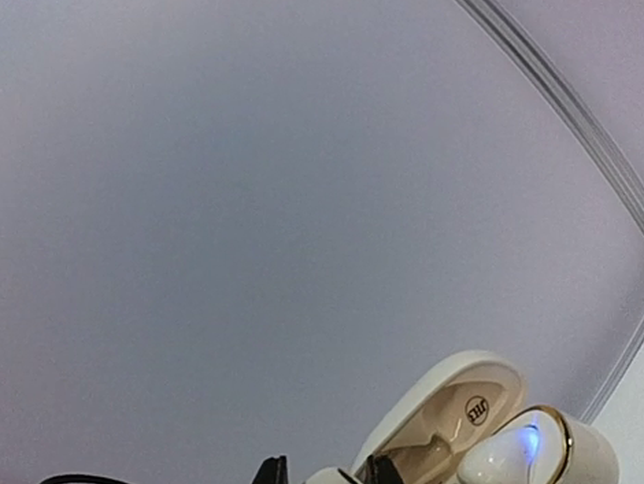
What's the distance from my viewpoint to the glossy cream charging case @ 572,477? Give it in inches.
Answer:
approximately 2.6 in
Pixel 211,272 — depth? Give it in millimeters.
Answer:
approximately 481 mm
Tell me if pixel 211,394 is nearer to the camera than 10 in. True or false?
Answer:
false
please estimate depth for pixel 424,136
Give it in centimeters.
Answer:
approximately 54.2 cm
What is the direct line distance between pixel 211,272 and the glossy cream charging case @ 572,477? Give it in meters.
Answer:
approximately 0.444 m
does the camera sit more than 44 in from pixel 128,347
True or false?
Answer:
false
